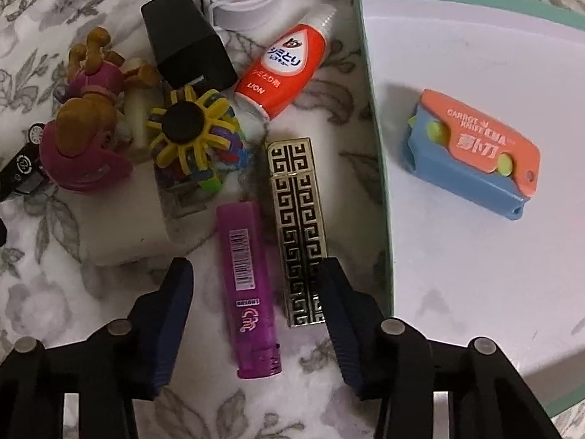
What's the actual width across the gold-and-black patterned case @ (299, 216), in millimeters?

It's about 19 mm across.

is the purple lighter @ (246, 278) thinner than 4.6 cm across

yes

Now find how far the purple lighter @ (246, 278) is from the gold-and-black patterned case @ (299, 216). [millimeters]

I get 35 mm.

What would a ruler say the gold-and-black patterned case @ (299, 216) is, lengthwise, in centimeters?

I make the gold-and-black patterned case @ (299, 216) about 7.8 cm.

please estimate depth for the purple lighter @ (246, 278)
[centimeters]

Depth: 13.5 cm.

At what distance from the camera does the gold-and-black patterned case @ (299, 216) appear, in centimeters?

Approximately 13.2 cm.

